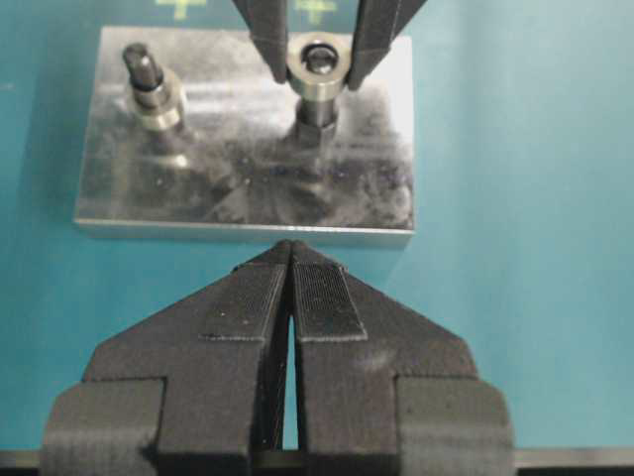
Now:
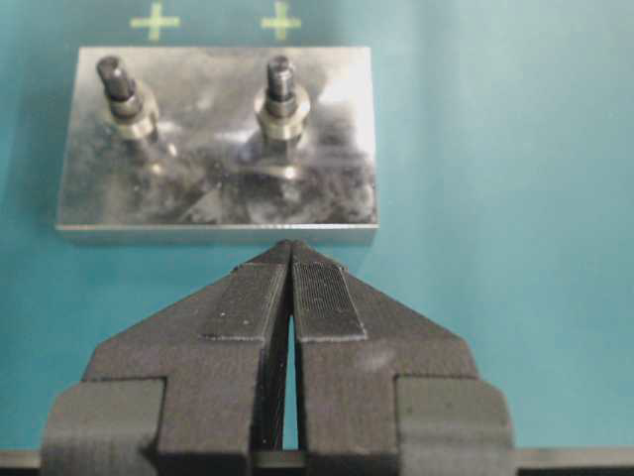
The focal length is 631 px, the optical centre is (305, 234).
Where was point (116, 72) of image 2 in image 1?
[143, 61]
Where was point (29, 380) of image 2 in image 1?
[43, 380]
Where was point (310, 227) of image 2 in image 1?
[341, 231]
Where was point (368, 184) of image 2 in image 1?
[405, 187]
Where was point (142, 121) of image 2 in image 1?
[168, 112]
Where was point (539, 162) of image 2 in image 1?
[585, 166]
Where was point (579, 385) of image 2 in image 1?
[619, 407]
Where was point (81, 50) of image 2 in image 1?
[104, 31]
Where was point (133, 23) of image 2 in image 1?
[158, 1]
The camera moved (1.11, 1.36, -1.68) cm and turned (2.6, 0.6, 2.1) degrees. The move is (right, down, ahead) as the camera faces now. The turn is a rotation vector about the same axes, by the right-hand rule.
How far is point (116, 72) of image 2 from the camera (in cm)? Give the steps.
Match in image 1: (143, 61)
Lens distortion: small
With the camera's turn undone = (143, 61) rotated by (-2.6, -0.6, -2.1) degrees = (132, 97)
Shift in y = 97 - 72 = 25 px
Pixels from centre = 97 - 234 = -137 px
Depth = (focal length * move down - pixels from centre * move ahead) / shift = (631 * 1.36 - (-137) * (-1.68)) / 25 = (858.16 - 230.16) / 25 = 628 / 25 = 25.1 cm
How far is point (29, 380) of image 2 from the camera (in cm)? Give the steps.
Match in image 1: (43, 380)
Lens distortion: small
With the camera's turn undone = (43, 380) rotated by (-2.6, -0.6, -2.1) degrees = (38, 421)
Shift in y = 421 - 380 = 41 px
Pixels from centre = 421 - 234 = 187 px
Depth = (focal length * move down - pixels from centre * move ahead) / shift = (631 * 1.36 - 187 * (-1.68)) / 41 = (858.16 - (-314.16)) / 41 = 1172.32 / 41 = 28.6 cm
